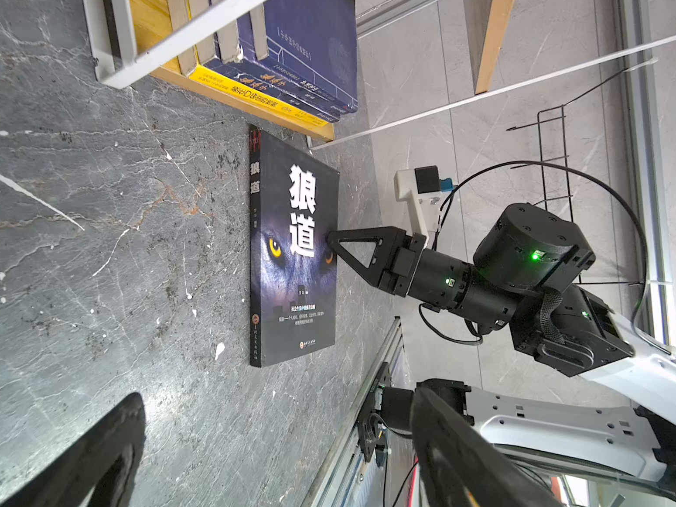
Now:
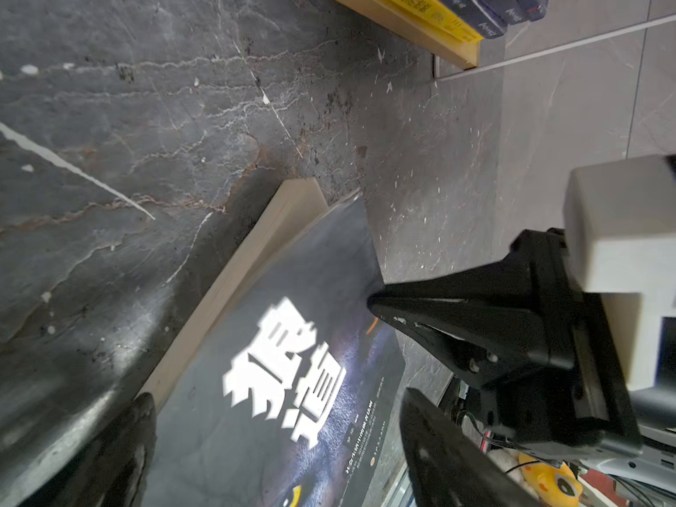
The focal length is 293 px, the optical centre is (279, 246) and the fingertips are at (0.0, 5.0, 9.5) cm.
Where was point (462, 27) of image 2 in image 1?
[308, 115]
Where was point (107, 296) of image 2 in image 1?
[46, 281]
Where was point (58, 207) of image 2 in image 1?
[15, 217]
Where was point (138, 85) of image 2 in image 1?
[75, 144]
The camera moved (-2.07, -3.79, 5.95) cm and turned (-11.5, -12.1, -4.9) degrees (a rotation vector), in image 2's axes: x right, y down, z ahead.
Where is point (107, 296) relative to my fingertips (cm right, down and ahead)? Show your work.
Match in image 1: (46, 281)
Lens distortion: small
Corrected for the turn = (46, 281) rotated by (11.5, 12.1, 4.9) degrees = (134, 206)
Parallax in y = 206 - 296 = -90 px
Pixels from centre = 206 - 246 = -40 px
Depth = (focal length * move down - pixels from centre * move ahead) / parallax = (293 * (-3.79) - (-40) * 5.95) / (-90) = (-1110.47 - (-238)) / (-90) = -872.47 / (-90) = 9.7 cm
Right of the camera = (x - centre x) * depth / focal length = (107 - 279) * 9.7 / 293 = -5.7 cm
Down from the camera = (y - centre y) * depth / focal length = (296 - 246) * 9.7 / 293 = 1.7 cm
Offset = (right, down, depth) - fingertips = (-5.7, 1.7, 9.7) - (0.0, 5.0, 9.5) = (-5.7, -3.3, 0.2) cm
Between the fingers? no
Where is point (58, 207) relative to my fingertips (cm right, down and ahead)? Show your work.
Match in image 1: (15, 217)
Lens distortion: small
Corrected for the turn = (15, 217) rotated by (11.5, 12.1, 4.9) degrees = (107, 146)
Parallax in y = 146 - 207 = -61 px
Pixels from centre = 146 - 246 = -100 px
Depth = (focal length * move down - pixels from centre * move ahead) / parallax = (293 * (-3.79) - (-100) * 5.95) / (-61) = (-1110.47 - (-595)) / (-61) = -515.47 / (-61) = 8.5 cm
Right of the camera = (x - centre x) * depth / focal length = (58 - 279) * 8.5 / 293 = -6.4 cm
Down from the camera = (y - centre y) * depth / focal length = (207 - 246) * 8.5 / 293 = -1.1 cm
Offset = (right, down, depth) - fingertips = (-6.4, -1.1, 8.5) - (0.0, 5.0, 9.5) = (-6.4, -6.1, -1.0) cm
Between the fingers? no
